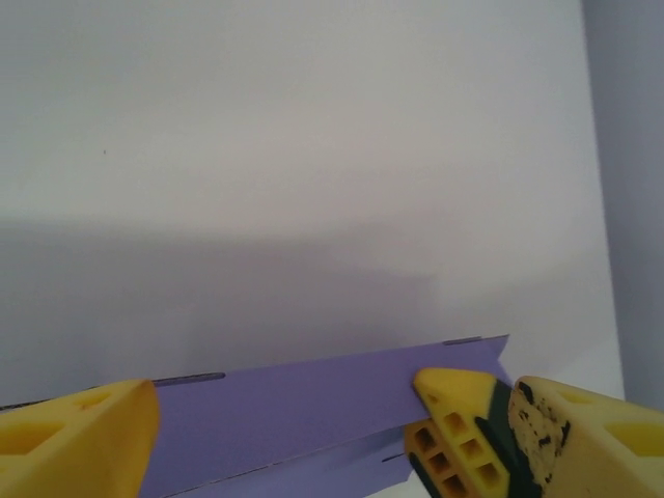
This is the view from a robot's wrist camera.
what is distance of pixel [608, 306] to the camera
Reply in plain English.

The image puts pixel [608, 306] at a depth of 57.4 cm.

what is distance of pixel [175, 399] to the camera
Reply in plain English.

The image puts pixel [175, 399] at a depth of 13.9 cm.

what is distance of pixel [583, 155] to the camera
Reply in plain English.

The image puts pixel [583, 155] at a depth of 54.5 cm.

what is distance of pixel [334, 28] to the camera
Reply in plain English.

The image puts pixel [334, 28] at a depth of 29.9 cm.

what is distance of pixel [215, 150] to the camera
Reply in plain English.

The image puts pixel [215, 150] at a depth of 24.2 cm.

what is distance of pixel [38, 271] to the camera
Reply in plain English.

The image puts pixel [38, 271] at a depth of 18.9 cm.

